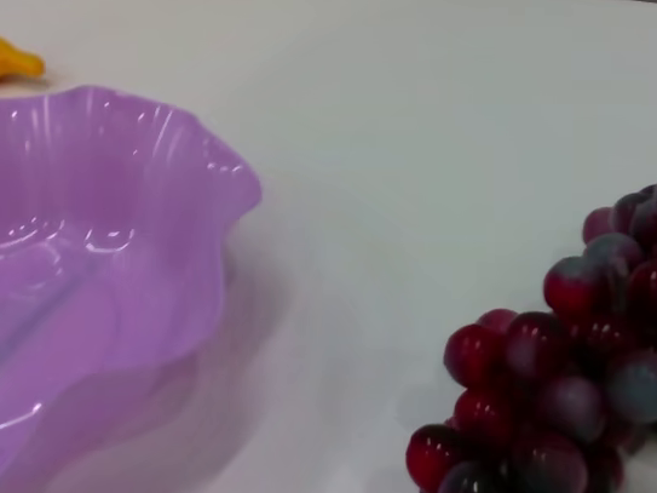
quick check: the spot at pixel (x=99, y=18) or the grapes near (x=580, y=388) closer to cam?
grapes near (x=580, y=388)
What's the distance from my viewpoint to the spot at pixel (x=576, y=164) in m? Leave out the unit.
0.34
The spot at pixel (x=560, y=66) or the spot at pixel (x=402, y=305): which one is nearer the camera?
spot at pixel (x=402, y=305)
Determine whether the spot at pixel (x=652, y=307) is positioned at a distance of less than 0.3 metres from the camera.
Yes
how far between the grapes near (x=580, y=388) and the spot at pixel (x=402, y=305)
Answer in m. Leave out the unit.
0.09
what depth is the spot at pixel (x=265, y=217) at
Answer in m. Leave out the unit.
0.34
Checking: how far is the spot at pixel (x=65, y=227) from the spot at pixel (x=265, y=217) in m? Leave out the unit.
0.09
